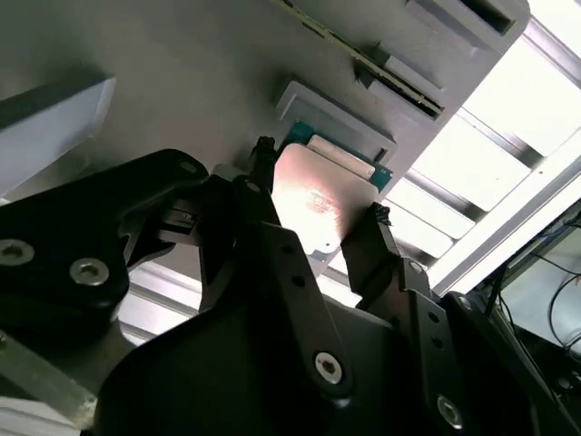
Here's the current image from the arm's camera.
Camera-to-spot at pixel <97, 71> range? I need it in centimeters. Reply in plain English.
Around 15.8 cm.
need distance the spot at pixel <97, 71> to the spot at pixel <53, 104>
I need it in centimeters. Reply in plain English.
About 4.2 cm.
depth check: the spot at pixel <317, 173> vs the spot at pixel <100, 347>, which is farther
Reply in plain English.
My answer is the spot at pixel <317, 173>.
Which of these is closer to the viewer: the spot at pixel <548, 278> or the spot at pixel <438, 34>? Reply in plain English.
The spot at pixel <438, 34>, it seems.
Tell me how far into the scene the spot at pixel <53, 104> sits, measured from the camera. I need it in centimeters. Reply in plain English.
Roughly 12.4 cm from the viewpoint.
